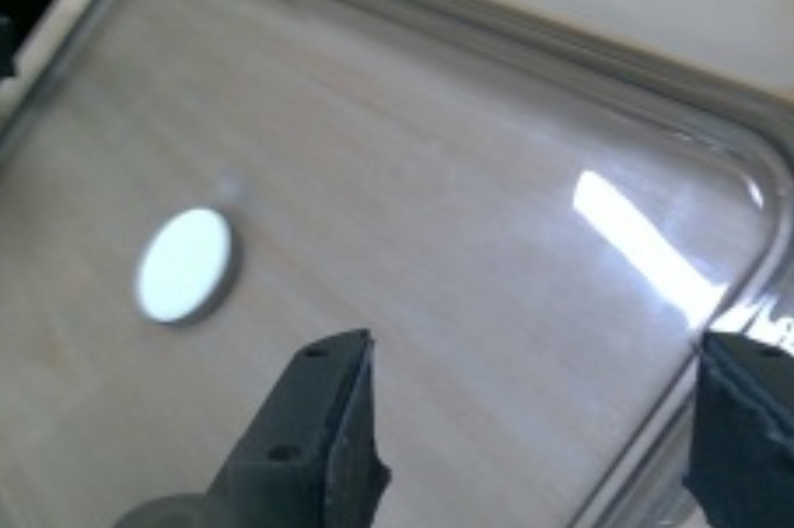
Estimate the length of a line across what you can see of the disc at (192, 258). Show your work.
Physical size ~ 3.6 cm
Endpoints: (159, 323), (216, 211)
Size in the image = sqrt((216 - 159)**2 + (323 - 211)**2) = 126 px
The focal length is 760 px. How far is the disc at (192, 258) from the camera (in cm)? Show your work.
Distance = focal length * physical size / size in the image = 760 * 3.6 / 126 = 21.7 cm
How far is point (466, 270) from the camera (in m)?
0.173
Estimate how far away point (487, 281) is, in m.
0.169
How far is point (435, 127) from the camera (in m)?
0.192
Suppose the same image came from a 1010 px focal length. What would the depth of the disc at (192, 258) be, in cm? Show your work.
Distance = focal length * physical size / size in the image = 1010 * 3.6 / 126 = 28.9 cm
